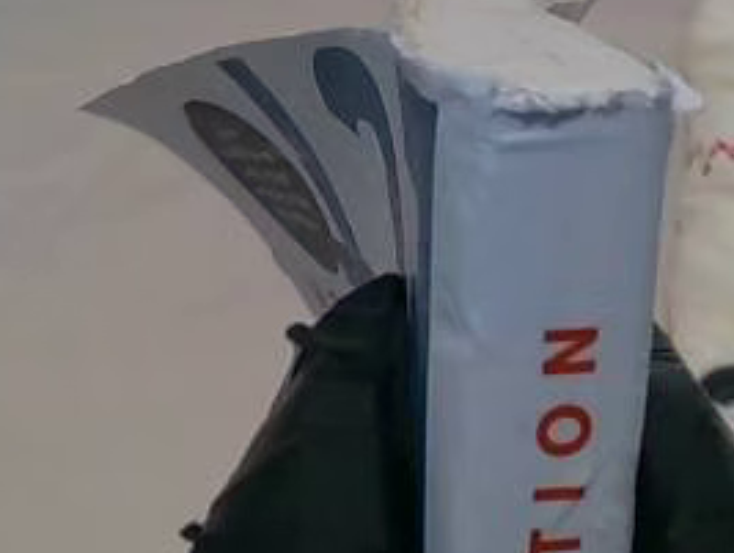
Judge whether pixel (x=328, y=342) lies more than 16 cm away from the camera. True or false?
False.
what depth is pixel (x=537, y=204) at
(in centimetres) Digits only.
6.3
How far into the scene is pixel (x=716, y=56), counting from the camera (centimetres)? Digits only.
65.8
I need to know if pixel (x=479, y=81) is closer than 10 cm to the camera. True or false?
True.
Checking: how far is pixel (x=438, y=265) from my camera right now (centimetres)? Digits only.
6.6
Determine whether pixel (x=639, y=180) is positioned at a distance of less than 4 cm from the camera. True or false?
False.
Please determine how far apart pixel (x=479, y=81) and pixel (x=575, y=504) are. (in centimetres) Digits only.
2.6
depth of pixel (x=575, y=504)
(in centimetres) Digits only.
6.8
